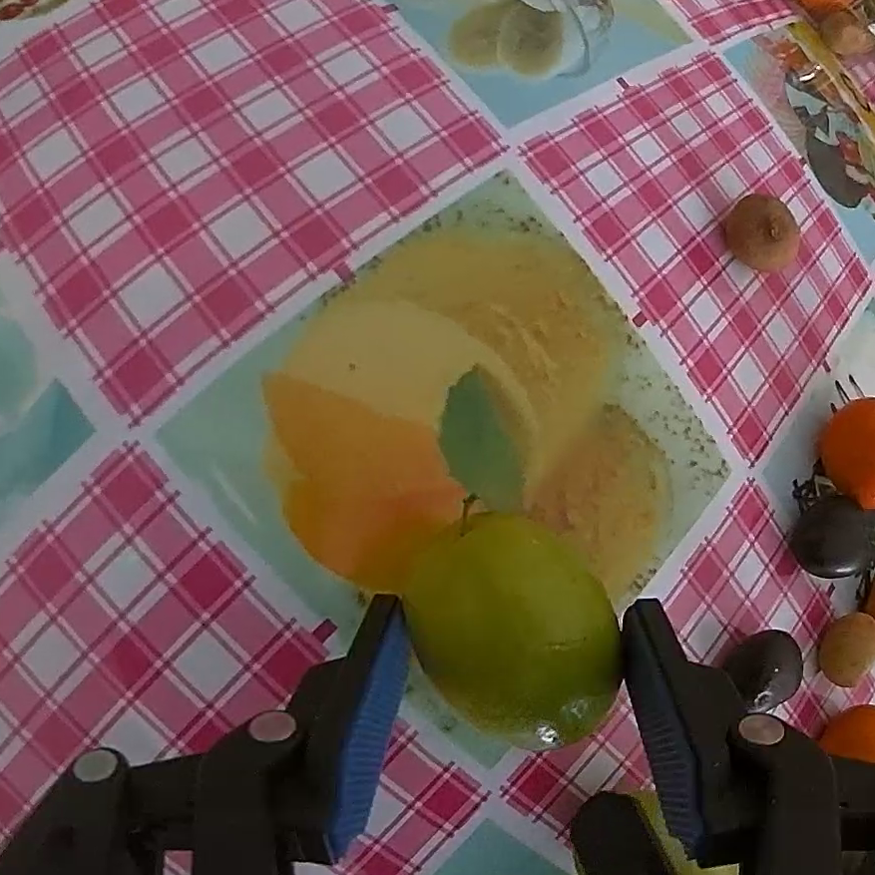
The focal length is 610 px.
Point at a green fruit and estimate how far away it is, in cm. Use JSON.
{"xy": [511, 624], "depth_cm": 10.5}
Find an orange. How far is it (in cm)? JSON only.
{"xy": [872, 444], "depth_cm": 17.7}
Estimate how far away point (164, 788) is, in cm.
6.8
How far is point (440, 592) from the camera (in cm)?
11.2
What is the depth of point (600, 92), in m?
0.18
